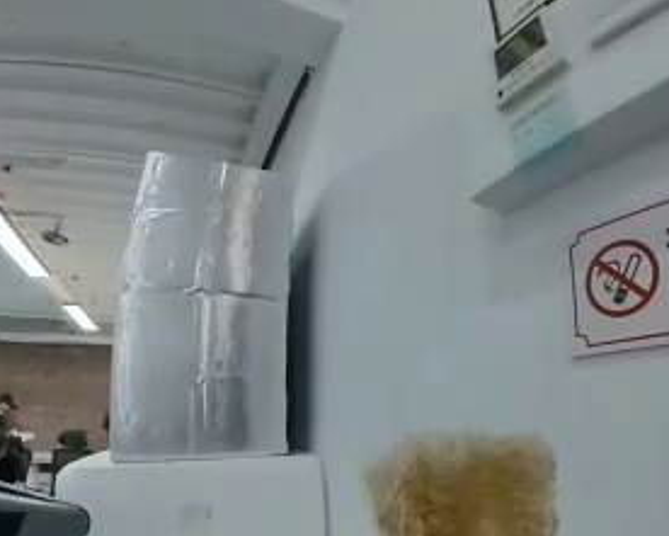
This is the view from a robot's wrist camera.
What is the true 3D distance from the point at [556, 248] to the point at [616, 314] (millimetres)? 93 millimetres
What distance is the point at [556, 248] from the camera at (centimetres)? 31.1 centimetres
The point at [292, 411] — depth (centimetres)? 91.6 centimetres
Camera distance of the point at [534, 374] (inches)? 11.6 inches
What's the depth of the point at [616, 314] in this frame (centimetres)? 23.7 centimetres
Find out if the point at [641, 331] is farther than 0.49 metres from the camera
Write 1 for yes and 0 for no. 0
